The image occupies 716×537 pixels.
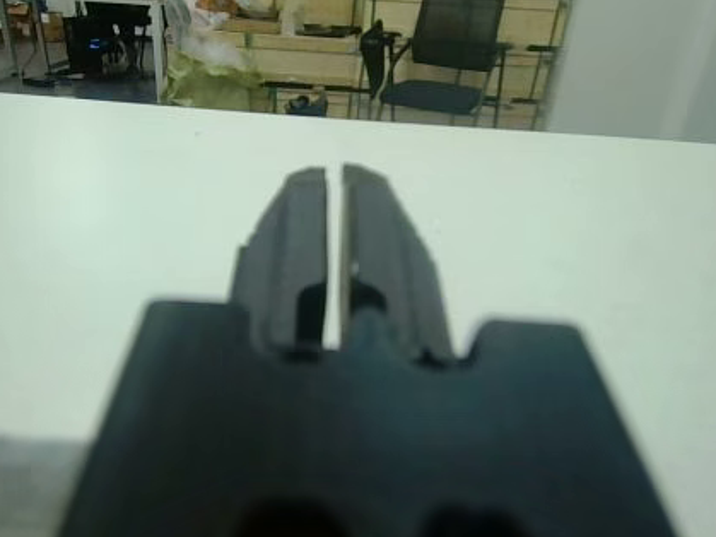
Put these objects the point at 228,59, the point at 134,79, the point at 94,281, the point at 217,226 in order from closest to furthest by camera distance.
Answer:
the point at 94,281 → the point at 217,226 → the point at 228,59 → the point at 134,79

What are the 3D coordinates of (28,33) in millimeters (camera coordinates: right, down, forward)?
(-3028, -2150, 4269)

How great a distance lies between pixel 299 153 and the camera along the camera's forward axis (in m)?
0.489

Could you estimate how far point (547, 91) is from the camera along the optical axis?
3.013 metres

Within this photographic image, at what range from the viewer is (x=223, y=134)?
0.518m

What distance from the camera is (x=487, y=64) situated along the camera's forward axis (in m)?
2.776

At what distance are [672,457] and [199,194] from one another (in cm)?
32.7

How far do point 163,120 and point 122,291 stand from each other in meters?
0.347

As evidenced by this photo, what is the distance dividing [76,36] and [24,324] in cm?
439.6

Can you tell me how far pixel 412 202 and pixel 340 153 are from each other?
131 millimetres

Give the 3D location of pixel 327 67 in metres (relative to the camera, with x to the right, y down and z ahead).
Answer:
(-0.187, -1.234, 2.988)

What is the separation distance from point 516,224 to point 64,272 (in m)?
0.304

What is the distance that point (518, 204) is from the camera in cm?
41.5

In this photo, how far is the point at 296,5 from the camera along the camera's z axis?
3.117 m

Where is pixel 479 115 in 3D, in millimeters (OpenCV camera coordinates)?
(758, -957, 3119)

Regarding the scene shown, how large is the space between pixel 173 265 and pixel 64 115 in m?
0.373

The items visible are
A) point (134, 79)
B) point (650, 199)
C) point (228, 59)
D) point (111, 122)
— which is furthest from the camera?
point (134, 79)

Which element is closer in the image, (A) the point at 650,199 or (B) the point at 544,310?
(B) the point at 544,310

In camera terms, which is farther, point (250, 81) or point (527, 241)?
point (250, 81)

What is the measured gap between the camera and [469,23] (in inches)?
104.98

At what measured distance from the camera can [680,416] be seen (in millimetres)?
227

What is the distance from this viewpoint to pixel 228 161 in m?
0.455

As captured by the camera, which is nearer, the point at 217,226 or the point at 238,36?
the point at 217,226
